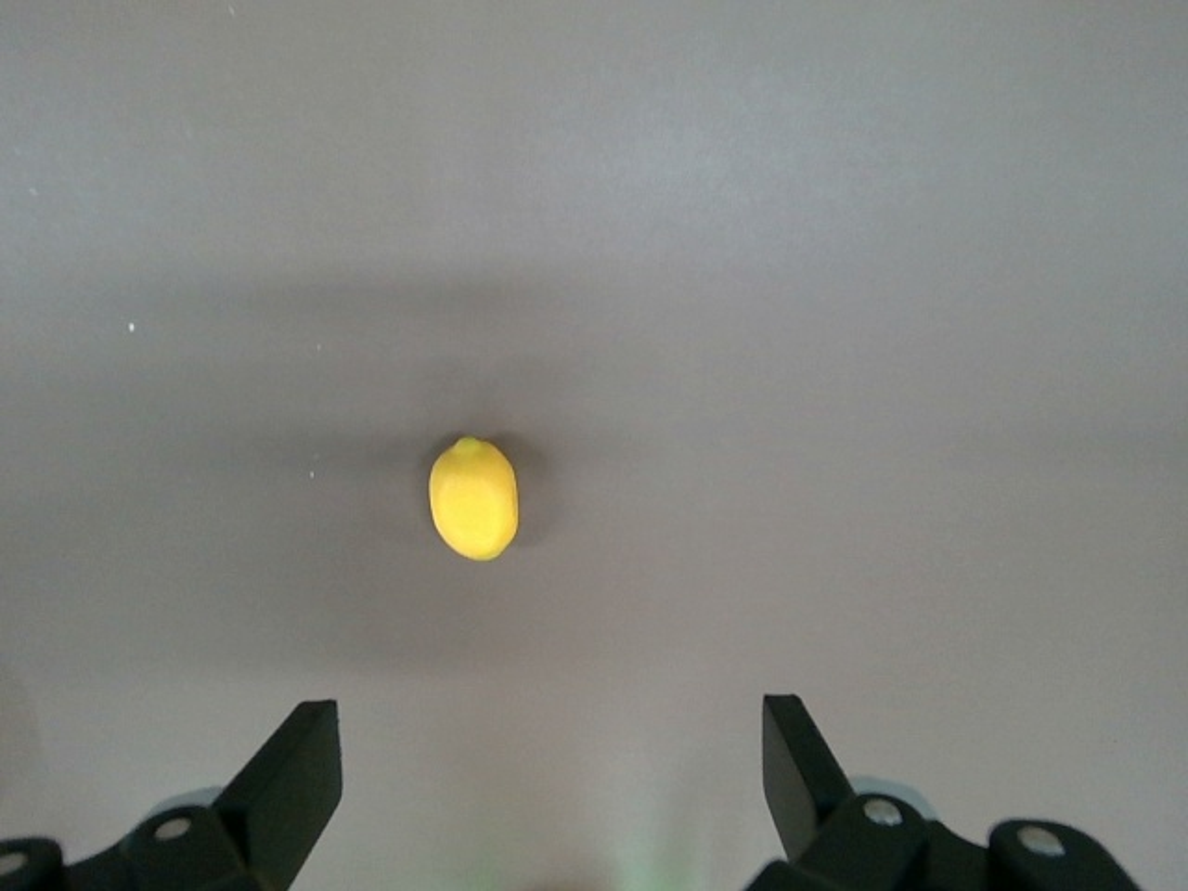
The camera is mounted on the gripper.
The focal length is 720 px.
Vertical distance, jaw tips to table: 15 inches
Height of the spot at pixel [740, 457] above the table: 0 inches
